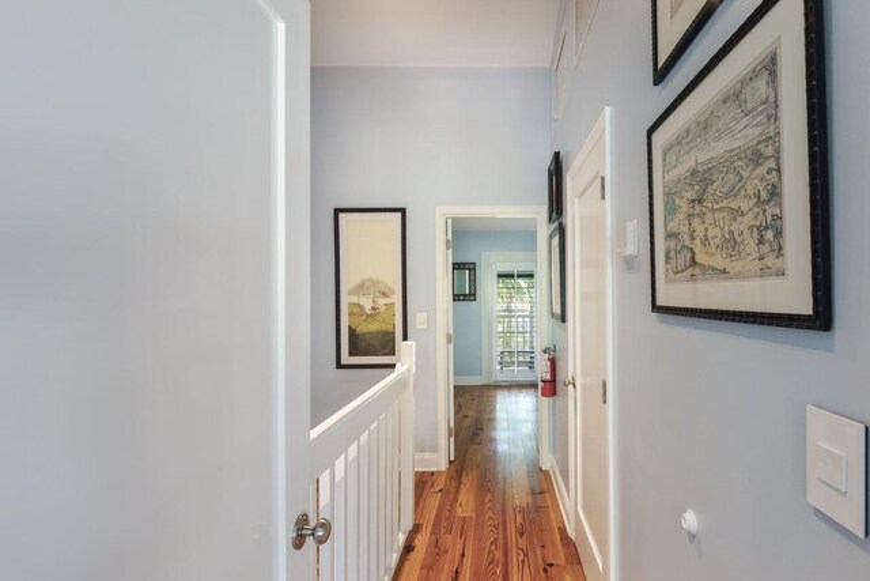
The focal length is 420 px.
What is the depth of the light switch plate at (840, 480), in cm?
51.9
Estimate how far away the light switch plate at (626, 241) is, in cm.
126.8
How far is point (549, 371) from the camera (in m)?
3.031
